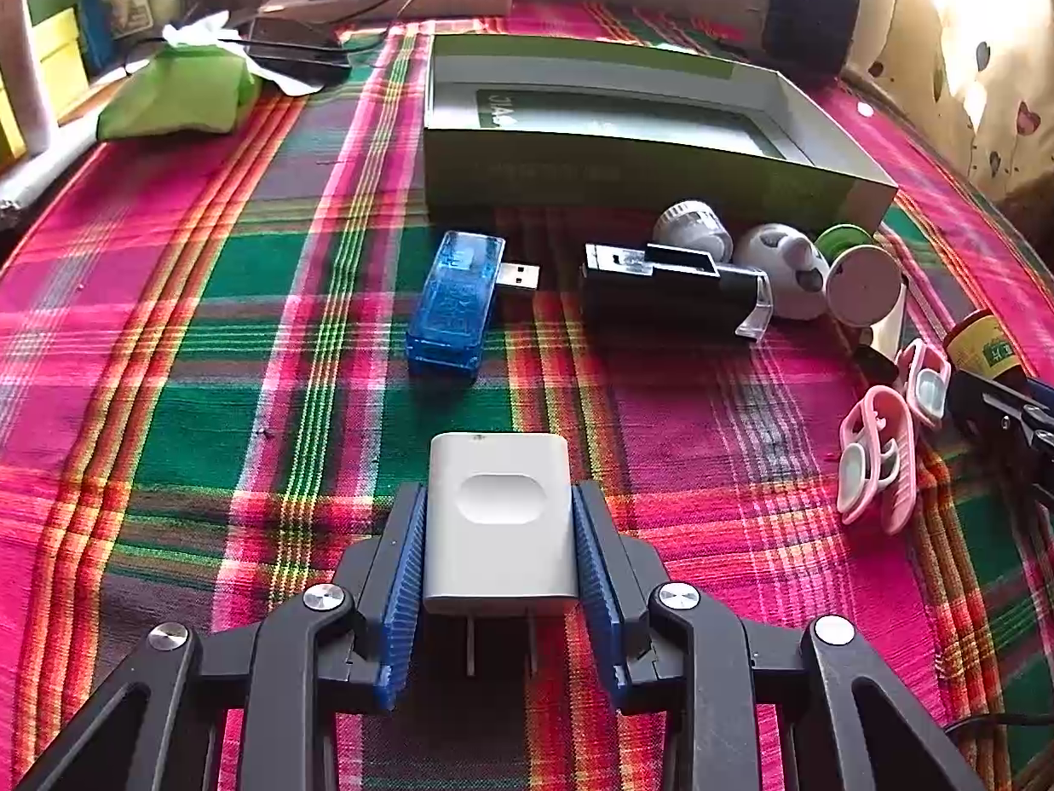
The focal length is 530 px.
* **true width of the blue USB stick:** 0.02 metres
* **nearer of the blue USB stick and the green box at pixel 753,157:** the blue USB stick
